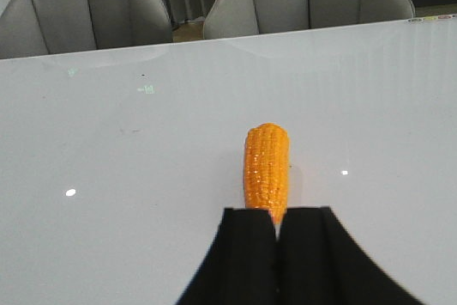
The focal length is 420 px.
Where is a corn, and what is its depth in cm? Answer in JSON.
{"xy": [267, 143], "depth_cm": 41.8}
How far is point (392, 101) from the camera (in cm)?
56.0
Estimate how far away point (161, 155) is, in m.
0.503
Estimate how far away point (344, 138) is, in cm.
49.0
